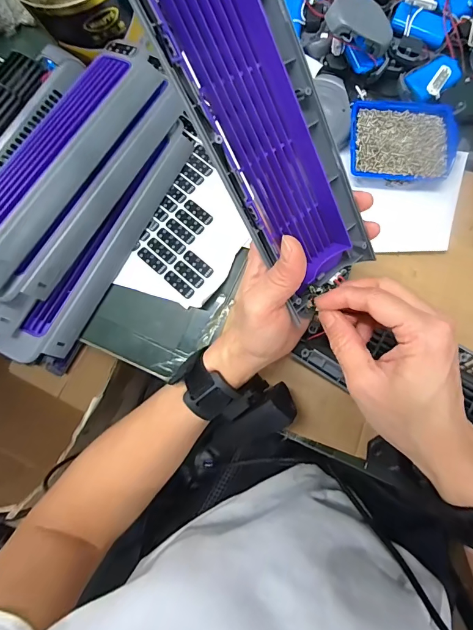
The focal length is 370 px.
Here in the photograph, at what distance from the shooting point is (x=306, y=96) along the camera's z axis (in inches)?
8.03

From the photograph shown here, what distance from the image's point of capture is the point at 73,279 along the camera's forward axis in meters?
0.394

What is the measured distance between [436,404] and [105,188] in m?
0.349

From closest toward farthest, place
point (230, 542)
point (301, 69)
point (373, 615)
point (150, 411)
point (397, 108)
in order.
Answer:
point (301, 69) → point (373, 615) → point (230, 542) → point (150, 411) → point (397, 108)

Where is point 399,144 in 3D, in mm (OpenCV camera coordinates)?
(176, -186, 346)

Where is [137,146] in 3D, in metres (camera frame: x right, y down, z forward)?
(-0.102, -0.183, 0.379)

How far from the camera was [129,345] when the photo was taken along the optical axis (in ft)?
1.331

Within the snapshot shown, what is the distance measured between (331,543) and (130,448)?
0.546 feet

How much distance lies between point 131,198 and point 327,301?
26.1 cm

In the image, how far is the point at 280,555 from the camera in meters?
0.267

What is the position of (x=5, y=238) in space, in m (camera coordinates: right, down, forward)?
(-0.196, -0.073, 0.344)

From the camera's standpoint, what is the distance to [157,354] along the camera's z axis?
1.345 feet

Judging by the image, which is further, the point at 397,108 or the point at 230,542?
the point at 397,108

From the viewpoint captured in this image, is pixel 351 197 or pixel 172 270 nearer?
pixel 351 197

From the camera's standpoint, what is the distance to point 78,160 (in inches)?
13.95

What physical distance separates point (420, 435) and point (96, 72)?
0.433m

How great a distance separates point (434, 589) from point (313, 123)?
1.295 ft

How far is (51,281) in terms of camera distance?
0.372 metres

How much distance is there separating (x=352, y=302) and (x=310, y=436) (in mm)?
181

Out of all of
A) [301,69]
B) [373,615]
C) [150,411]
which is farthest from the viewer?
[150,411]

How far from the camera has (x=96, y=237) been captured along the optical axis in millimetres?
391

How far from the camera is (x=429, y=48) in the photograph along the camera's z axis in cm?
35.5

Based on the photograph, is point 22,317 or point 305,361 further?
point 22,317
